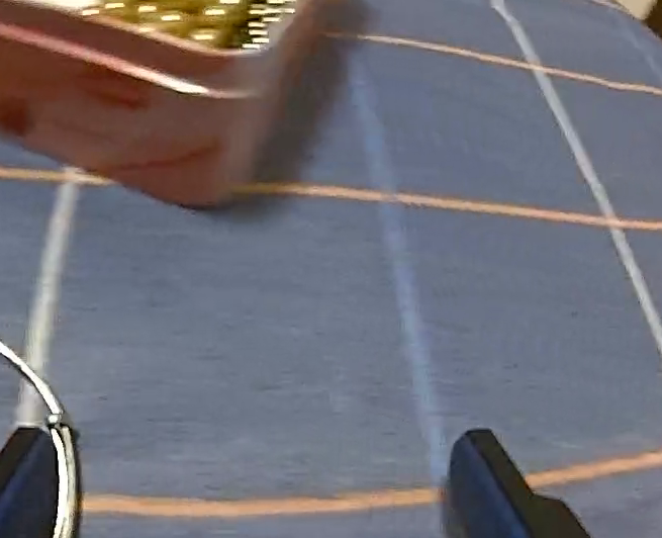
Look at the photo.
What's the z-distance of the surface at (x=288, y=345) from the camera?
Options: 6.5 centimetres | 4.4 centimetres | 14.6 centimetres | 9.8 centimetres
14.6 centimetres
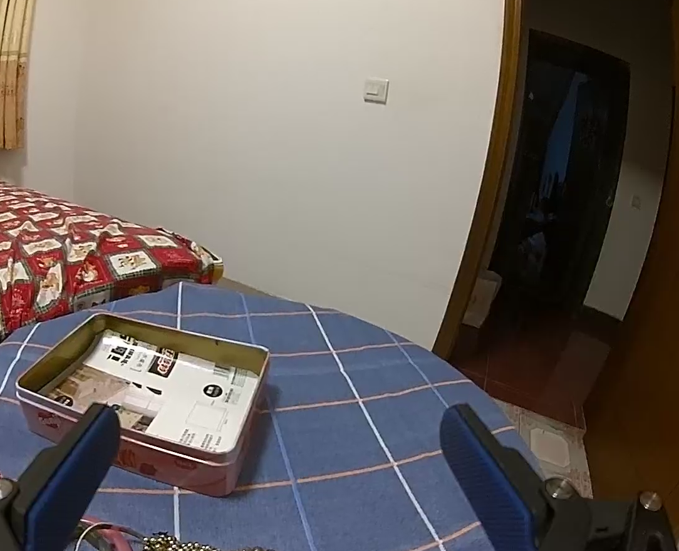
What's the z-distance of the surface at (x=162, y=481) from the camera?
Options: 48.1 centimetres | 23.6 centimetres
23.6 centimetres
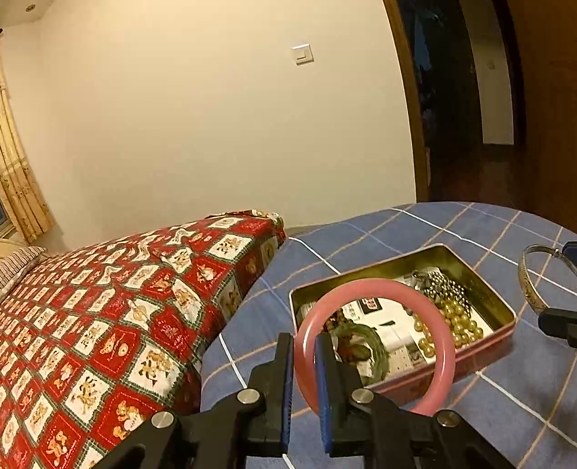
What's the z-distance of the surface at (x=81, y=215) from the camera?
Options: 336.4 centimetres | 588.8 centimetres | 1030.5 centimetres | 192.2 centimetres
192.2 centimetres
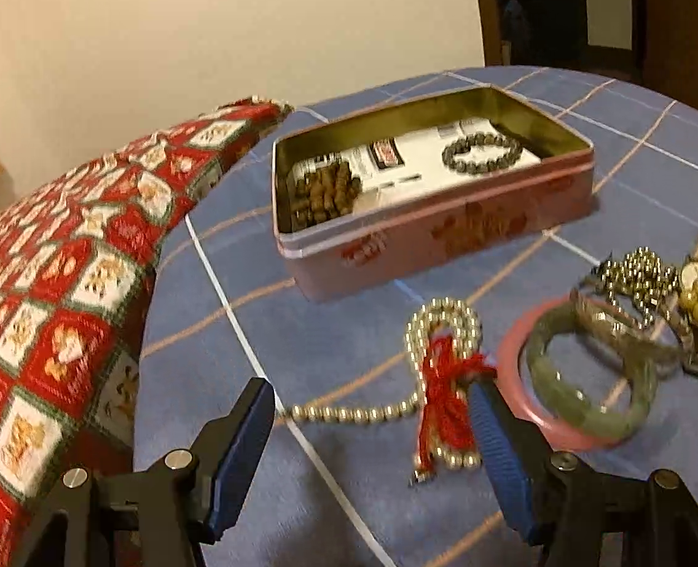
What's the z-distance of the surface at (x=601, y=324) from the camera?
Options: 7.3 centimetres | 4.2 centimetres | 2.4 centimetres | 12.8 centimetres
12.8 centimetres
